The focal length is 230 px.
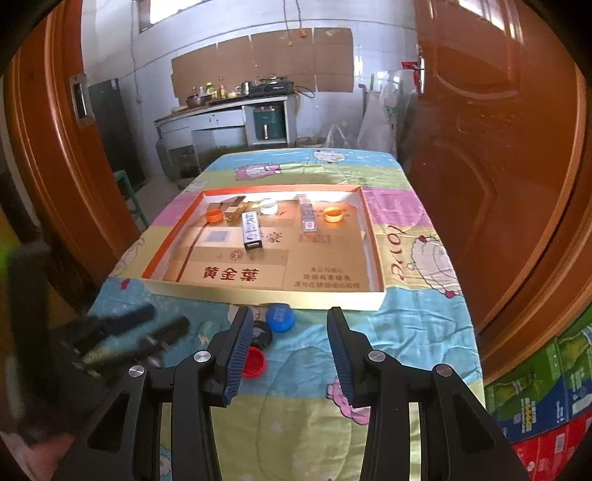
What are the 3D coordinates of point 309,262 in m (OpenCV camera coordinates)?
(0.022, 0.012, 0.292)

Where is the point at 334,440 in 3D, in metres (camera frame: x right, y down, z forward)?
(0.036, 0.157, 0.142)

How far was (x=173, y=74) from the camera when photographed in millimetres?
1589

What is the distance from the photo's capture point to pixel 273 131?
1632 mm

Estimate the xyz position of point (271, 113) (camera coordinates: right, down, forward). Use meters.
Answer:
(-0.161, -1.090, 1.537)

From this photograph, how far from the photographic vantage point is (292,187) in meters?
0.39

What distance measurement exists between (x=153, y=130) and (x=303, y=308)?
287.6 cm

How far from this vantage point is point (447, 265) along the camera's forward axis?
27.1 cm

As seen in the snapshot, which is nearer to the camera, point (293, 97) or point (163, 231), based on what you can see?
point (163, 231)

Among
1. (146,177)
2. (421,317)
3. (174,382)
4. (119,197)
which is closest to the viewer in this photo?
(174,382)

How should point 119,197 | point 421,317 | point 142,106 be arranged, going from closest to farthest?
point 421,317 → point 119,197 → point 142,106

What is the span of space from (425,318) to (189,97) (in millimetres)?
2539

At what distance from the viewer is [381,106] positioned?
111.6 cm

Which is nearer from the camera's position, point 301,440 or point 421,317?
point 301,440

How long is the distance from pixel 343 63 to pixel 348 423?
224.7cm

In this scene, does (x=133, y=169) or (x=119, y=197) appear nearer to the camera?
(x=119, y=197)

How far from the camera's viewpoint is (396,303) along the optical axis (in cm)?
23.8

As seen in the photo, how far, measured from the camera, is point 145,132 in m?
2.07

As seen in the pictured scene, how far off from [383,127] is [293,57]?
1.12m

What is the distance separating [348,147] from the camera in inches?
50.37

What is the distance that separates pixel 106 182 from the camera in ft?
0.93

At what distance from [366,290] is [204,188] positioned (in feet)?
1.40

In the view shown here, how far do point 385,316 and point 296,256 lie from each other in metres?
0.14
